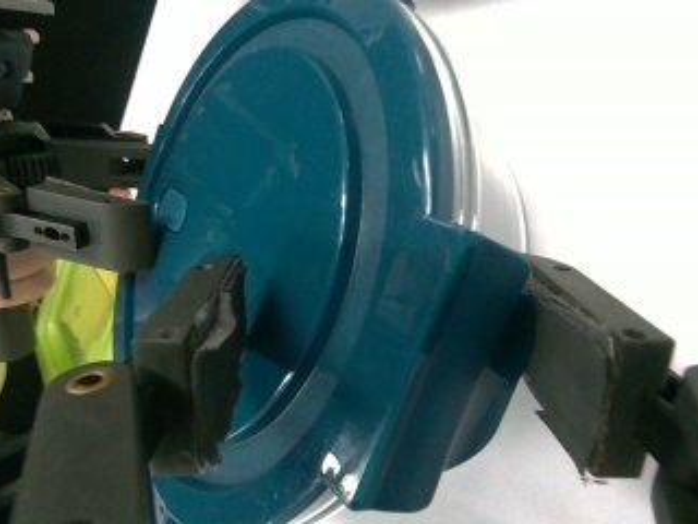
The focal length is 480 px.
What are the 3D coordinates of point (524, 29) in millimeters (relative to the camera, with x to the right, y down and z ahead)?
(56, -74, 152)

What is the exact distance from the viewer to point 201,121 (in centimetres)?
14.8

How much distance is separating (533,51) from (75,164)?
0.615 ft

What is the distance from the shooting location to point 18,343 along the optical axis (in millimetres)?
232

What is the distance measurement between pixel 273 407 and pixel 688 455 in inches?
2.69

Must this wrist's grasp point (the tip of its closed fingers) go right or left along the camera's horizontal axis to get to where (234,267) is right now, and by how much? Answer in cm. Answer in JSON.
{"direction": "left", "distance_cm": 3.0}

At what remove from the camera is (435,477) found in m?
0.082

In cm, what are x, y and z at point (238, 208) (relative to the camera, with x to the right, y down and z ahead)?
(-2.8, -1.4, 12.1)

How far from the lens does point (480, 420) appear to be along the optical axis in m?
0.088

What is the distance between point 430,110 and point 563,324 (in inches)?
1.62

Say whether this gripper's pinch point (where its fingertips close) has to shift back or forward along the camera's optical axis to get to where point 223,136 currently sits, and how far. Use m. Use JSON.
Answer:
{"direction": "forward", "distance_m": 0.022}

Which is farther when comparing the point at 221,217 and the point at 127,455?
the point at 221,217

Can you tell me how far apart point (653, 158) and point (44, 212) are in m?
0.177

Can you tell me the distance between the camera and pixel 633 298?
0.117m

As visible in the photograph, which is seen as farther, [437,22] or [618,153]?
[437,22]

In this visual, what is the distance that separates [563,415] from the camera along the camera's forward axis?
76 millimetres

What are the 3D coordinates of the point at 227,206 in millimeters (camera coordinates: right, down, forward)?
(-32, -15, 125)

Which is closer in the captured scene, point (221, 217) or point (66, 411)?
point (66, 411)

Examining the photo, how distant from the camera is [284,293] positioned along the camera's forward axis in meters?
0.097

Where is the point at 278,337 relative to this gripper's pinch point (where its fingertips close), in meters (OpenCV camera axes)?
(-0.020, 0.009, -0.016)

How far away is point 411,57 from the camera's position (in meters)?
0.086

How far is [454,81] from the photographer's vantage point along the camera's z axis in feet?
0.284

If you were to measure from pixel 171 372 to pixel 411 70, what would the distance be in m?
0.064

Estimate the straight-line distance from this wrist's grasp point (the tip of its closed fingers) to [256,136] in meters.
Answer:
0.049

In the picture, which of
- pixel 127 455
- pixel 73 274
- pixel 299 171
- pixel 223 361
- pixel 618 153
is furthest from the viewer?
pixel 73 274

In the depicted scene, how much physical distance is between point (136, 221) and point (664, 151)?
0.484ft

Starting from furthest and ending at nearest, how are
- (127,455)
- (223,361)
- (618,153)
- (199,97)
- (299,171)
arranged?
(199,97), (618,153), (299,171), (223,361), (127,455)
